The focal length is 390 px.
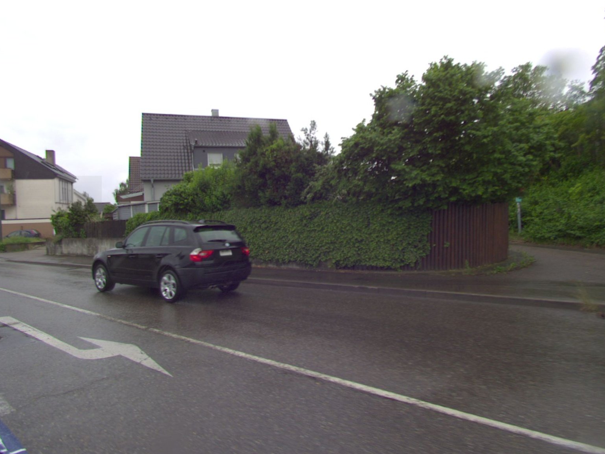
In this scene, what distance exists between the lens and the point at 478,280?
8.66m

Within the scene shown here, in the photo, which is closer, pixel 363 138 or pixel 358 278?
pixel 363 138

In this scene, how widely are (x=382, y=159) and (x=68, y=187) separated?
48763 millimetres

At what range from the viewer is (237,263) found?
732 centimetres

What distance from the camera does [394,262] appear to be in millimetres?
10583

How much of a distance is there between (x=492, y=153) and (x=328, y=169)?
14.4 ft

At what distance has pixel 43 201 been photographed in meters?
43.4

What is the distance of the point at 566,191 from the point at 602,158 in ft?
6.93

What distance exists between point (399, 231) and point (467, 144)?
106 inches

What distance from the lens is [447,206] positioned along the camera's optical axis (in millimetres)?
9787

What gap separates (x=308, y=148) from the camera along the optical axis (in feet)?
39.3

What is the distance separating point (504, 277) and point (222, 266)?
6703mm

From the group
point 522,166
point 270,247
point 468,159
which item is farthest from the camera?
point 468,159

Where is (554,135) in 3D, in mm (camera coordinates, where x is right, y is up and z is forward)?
(6278, 2215, 9856)

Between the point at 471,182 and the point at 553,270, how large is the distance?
2.89 meters

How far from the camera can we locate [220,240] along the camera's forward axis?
290 inches

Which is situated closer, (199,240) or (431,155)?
(199,240)

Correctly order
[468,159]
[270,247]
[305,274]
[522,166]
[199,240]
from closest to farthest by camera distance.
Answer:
[199,240] → [270,247] → [522,166] → [468,159] → [305,274]

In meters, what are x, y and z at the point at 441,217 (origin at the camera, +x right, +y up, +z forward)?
(3.61, 0.25, 10.24)

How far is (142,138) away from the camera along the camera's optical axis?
24.2 metres

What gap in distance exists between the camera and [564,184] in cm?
1649

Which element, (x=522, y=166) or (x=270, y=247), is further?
(x=522, y=166)

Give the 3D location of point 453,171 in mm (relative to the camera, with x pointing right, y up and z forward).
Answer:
(3907, 1396, 10218)
